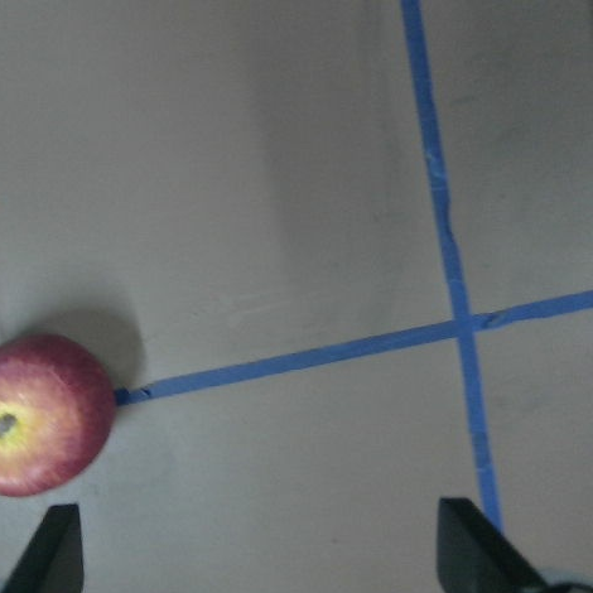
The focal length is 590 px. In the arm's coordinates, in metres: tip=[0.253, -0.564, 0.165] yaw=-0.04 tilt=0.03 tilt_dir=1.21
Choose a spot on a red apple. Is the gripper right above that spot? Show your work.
Red apple: at (30, 410)
Spot straight below the gripper: (231, 384)
Offset right in the picture ≈ -0.093 m
Offset up in the picture ≈ 0.002 m
Picture right, in the arm's axes = (cos(yaw), sin(yaw)) = (cos(-0.04), sin(-0.04)) = (0.999, -0.040)
Picture up, in the arm's axes = (-sin(yaw), cos(yaw)) = (0.040, 0.999)
Move = offset right * picture right + offset up * picture up = -0.093 * (0.999, -0.040) + 0.002 * (0.040, 0.999) = (-0.093, 0.006) m
Goal = tip + move = (0.253, -0.564) + (-0.093, 0.006) = (0.160, -0.558) m
Distance to move = sqrt((-0.093)^2 + 0.006^2) = 0.093 m
Lined up (within 0.02 m)? 0.093 >= 0.02, so no
